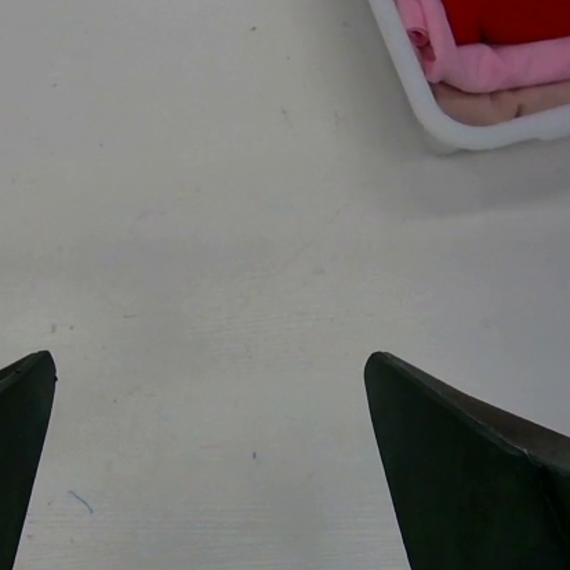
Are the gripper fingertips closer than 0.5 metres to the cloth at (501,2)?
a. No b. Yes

b

